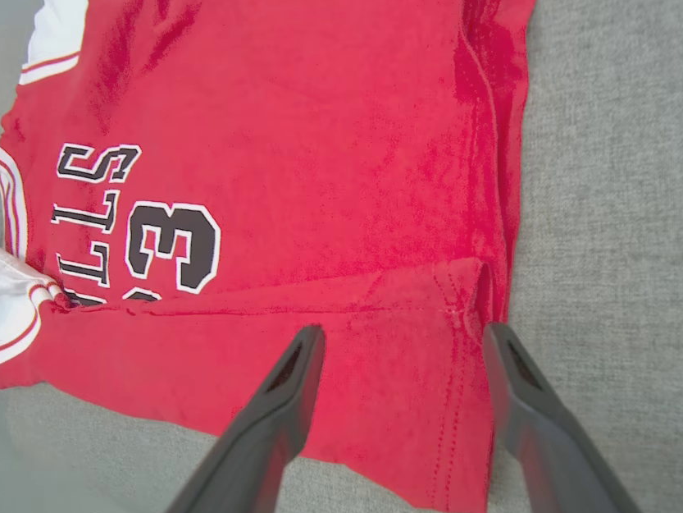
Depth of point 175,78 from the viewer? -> 24.1 centimeters
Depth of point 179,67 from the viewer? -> 24.0 centimeters
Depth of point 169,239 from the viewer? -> 22.1 centimeters
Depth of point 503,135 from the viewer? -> 12.9 centimeters
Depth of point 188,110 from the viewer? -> 22.8 centimeters
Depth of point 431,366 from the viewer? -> 13.2 centimeters
